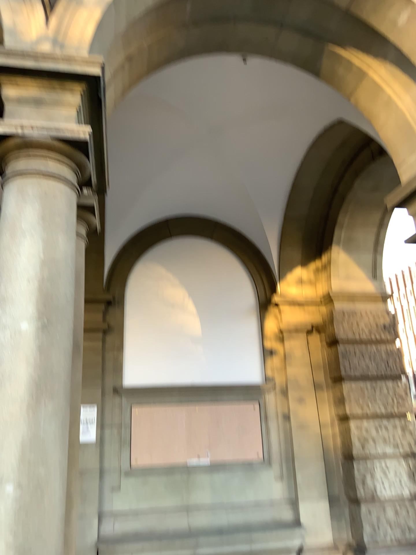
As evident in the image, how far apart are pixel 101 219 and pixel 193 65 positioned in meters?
2.07

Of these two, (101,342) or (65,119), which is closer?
(65,119)

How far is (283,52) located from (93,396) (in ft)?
10.9

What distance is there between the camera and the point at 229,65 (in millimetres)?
4375

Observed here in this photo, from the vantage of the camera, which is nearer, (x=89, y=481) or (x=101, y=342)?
(x=89, y=481)

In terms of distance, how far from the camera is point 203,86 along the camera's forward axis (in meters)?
4.61

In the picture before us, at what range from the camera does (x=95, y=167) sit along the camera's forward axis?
9.15 feet

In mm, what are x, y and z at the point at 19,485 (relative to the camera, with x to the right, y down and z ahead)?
(-723, 825, 1772)

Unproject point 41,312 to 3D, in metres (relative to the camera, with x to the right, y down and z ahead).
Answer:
(-0.72, 0.18, 2.00)

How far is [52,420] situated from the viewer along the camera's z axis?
6.34ft

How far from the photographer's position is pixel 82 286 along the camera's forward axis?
297 cm

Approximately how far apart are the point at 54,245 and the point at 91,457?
1248mm

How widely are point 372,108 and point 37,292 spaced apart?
332 cm

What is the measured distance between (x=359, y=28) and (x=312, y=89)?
874 mm

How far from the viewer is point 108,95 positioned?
343 centimetres

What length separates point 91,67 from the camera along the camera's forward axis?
7.85 feet

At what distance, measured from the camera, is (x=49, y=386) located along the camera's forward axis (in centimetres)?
194

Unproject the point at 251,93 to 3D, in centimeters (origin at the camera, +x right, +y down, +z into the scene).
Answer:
(45, -182, 468)

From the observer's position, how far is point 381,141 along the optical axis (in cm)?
414

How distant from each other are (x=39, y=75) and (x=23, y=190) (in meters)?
0.64
